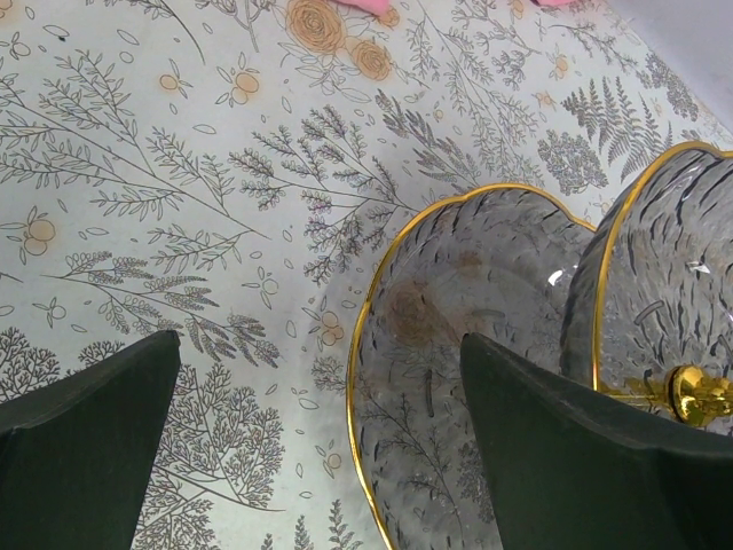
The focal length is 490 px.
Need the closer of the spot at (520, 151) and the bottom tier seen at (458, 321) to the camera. the bottom tier seen at (458, 321)
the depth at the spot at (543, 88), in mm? 391 millimetres
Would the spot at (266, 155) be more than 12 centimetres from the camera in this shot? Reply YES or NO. YES
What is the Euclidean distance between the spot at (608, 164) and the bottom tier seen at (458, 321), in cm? 21.4 centimetres
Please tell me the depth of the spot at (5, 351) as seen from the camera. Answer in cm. 18.7 centimetres
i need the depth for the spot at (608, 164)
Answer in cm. 41.3 centimetres
